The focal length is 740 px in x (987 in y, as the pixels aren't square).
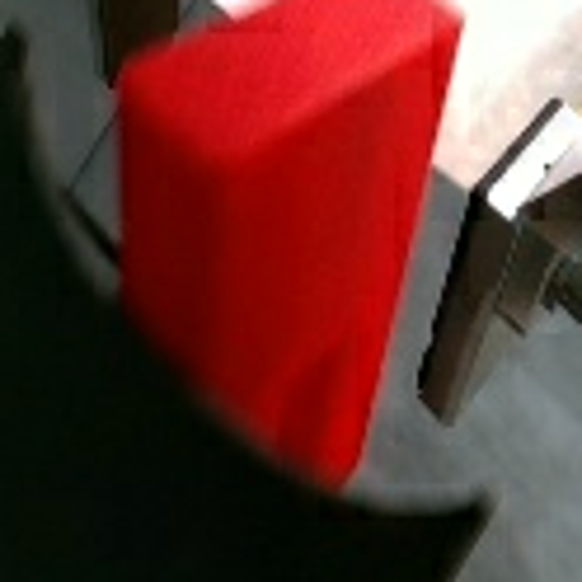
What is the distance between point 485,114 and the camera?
1.945 feet

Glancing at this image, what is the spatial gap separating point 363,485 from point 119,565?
238mm

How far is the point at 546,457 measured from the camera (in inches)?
14.35

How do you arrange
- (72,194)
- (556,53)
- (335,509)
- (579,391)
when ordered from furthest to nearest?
(556,53) → (72,194) → (579,391) → (335,509)

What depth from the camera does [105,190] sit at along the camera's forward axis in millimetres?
455

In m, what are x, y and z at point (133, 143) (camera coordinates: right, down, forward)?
(-0.024, -0.017, 0.110)

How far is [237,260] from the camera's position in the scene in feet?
0.364

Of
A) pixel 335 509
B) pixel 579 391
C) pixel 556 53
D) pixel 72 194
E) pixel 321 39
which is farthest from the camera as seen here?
pixel 556 53

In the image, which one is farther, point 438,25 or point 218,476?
point 438,25

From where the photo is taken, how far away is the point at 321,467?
0.183 m

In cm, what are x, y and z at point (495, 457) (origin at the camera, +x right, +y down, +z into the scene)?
(9.8, 6.1, 36.2)

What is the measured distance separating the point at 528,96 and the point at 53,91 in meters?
0.351

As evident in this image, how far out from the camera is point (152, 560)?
115 millimetres

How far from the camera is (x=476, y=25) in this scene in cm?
61.8

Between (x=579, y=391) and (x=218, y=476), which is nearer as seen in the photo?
(x=218, y=476)

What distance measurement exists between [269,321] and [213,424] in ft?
0.073

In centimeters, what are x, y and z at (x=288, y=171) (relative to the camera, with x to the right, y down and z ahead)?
(-0.1, -1.4, 11.3)

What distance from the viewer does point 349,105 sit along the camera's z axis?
120mm

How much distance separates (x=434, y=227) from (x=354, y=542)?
36.9 cm

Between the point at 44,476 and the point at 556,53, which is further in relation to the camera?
the point at 556,53

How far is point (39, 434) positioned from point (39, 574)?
0.019 meters

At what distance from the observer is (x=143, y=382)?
121mm
